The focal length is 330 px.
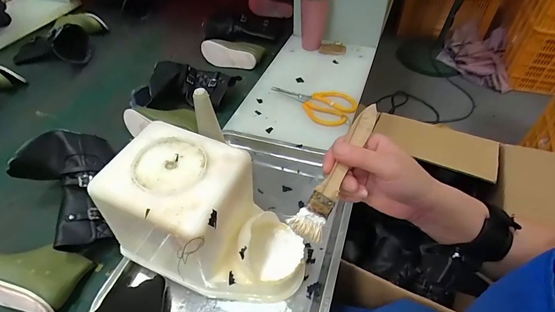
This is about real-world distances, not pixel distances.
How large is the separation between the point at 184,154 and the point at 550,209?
96.9cm

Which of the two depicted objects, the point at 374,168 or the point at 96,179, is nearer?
the point at 374,168

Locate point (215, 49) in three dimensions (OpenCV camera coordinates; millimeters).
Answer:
(-176, -303, 923)

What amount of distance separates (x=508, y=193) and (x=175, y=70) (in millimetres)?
931

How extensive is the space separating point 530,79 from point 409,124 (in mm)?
1811

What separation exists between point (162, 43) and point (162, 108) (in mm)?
572

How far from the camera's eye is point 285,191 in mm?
557

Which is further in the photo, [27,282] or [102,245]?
[102,245]

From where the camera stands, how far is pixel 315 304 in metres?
0.433

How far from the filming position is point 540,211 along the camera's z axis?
2.866 ft

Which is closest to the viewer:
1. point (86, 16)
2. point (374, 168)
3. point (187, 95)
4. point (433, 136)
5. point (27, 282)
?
point (374, 168)

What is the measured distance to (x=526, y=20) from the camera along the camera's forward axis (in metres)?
2.076

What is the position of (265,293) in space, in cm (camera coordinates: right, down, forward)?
(-1.6, 17.7, 41.9)

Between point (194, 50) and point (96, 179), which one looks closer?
point (96, 179)

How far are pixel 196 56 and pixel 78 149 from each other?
0.723 meters

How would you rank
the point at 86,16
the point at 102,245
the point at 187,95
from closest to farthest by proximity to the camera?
the point at 102,245 → the point at 187,95 → the point at 86,16

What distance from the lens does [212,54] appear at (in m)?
0.930

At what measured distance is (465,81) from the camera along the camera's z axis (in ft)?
7.703

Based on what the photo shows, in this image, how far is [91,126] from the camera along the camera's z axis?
79.1 cm

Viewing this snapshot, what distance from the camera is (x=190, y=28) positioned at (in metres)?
1.113

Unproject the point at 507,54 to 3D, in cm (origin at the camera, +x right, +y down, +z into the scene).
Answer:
(159.5, -70.5, 229.1)

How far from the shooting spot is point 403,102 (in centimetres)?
213.3

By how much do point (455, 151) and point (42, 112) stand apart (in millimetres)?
1116
